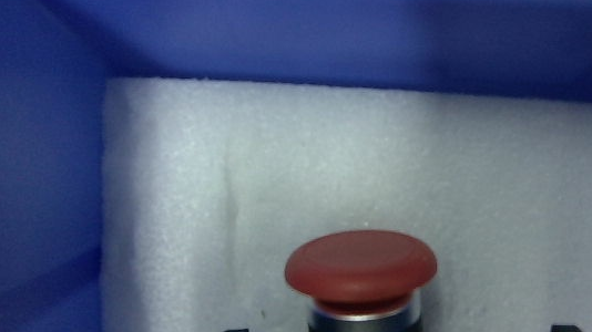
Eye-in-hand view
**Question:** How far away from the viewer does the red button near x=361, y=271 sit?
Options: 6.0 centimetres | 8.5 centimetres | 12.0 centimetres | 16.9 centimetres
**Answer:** 12.0 centimetres

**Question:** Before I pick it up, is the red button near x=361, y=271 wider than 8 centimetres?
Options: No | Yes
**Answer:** No

